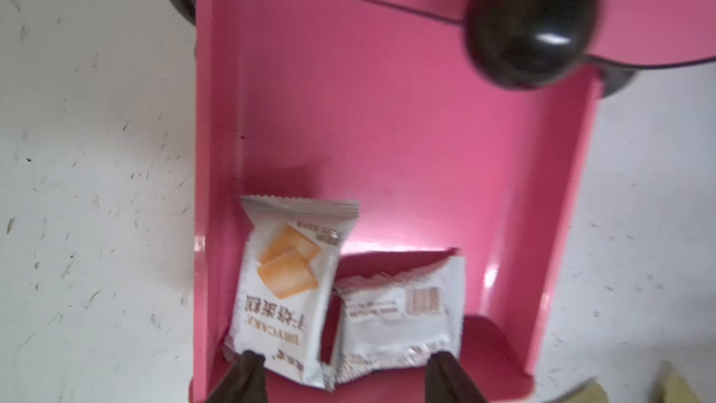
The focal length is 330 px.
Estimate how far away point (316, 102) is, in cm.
15.5
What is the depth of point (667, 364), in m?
0.29
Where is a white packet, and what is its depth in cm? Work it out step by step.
Location: (298, 235)
Endpoints: (280, 374), (300, 198)
Span in pixels = √((300 - 280)² + (374 - 198)²) = 177 px
True span ≈ 7.8 cm
Depth = focal length × true span / span in pixels = 330 × 7.8 / 177 = 14.5 cm
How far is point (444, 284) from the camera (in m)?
0.18
